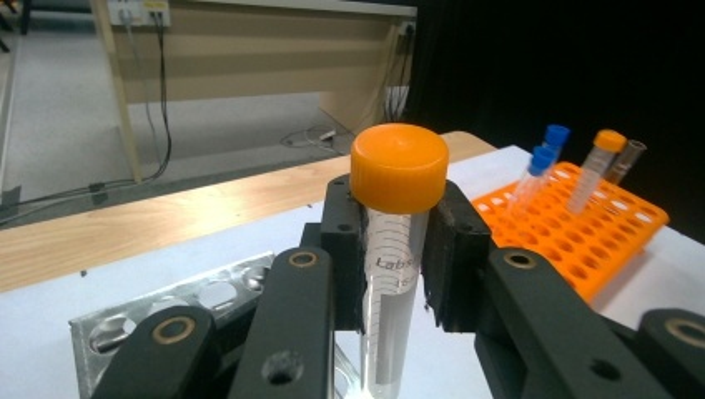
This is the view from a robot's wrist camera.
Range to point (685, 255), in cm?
41.2 centimetres
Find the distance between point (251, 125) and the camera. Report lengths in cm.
203.2 centimetres
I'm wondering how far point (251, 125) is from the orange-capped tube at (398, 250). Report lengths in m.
2.070 metres
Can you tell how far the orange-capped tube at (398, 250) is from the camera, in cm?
9.1 centimetres
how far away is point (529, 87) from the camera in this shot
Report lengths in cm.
116.4 centimetres
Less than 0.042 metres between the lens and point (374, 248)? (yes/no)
No
